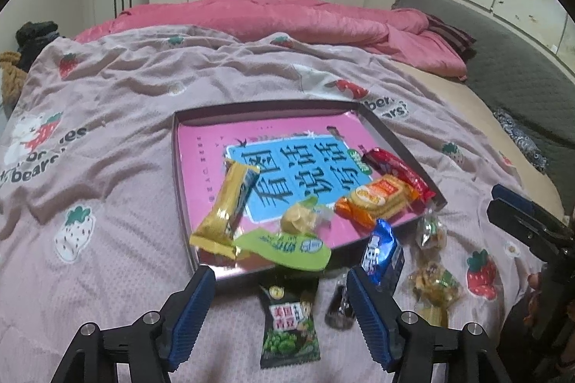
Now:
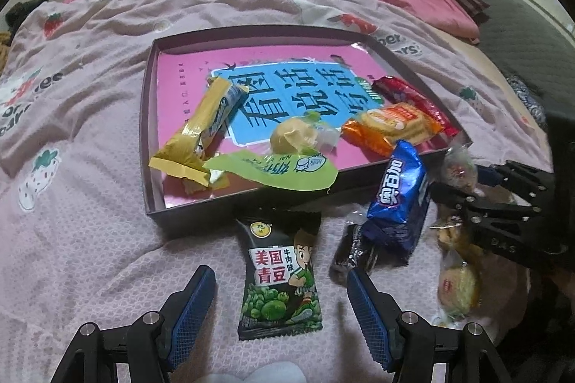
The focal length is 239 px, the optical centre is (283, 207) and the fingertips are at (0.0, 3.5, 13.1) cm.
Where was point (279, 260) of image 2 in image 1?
[290, 313]
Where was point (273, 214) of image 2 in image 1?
[284, 281]
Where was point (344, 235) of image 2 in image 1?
[335, 293]
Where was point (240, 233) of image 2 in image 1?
[261, 295]
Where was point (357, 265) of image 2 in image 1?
[344, 314]
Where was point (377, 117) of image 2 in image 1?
[364, 195]
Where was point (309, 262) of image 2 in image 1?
[310, 313]
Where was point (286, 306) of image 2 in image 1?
[295, 344]
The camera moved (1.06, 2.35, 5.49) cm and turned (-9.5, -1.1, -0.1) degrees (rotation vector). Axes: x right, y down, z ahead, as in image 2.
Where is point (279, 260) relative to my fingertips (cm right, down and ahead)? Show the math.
In image 1: (290, 313)
Lens distortion: small
Without the rotation = (290, 313) rotated by (9.5, 1.1, 0.1) degrees = (294, 269)
Parallax in x = 294 - 279 = 15 px
Pixels from centre = 294 - 283 = 11 px
Depth = (focal length * move right - pixels from centre * move ahead) / parallax = (239 * 1.06 - 11 * 5.49) / 15 = (253.34 - 60.39) / 15 = 192.95 / 15 = 12.9 cm
Right of the camera = (x - centre x) * depth / focal length = (279 - 283) * 12.9 / 239 = -0.2 cm
Down from the camera = (y - centre y) * depth / focal length = (260 - 207) * 12.9 / 239 = 2.9 cm
From the fingertips = (right, down, depth) - fingertips = (-0.2, 2.9, 12.9) - (0.0, 3.5, 13.1) = (-0.2, -0.6, -0.2) cm
Between the fingers? yes
